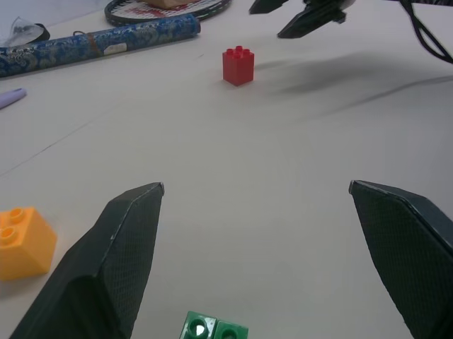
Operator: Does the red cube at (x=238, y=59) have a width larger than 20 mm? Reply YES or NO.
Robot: YES
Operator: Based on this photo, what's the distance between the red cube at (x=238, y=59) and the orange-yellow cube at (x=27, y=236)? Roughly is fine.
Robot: 282 mm
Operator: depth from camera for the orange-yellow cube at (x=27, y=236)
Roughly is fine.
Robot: 174 mm
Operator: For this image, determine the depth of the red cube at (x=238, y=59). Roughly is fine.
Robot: 342 mm
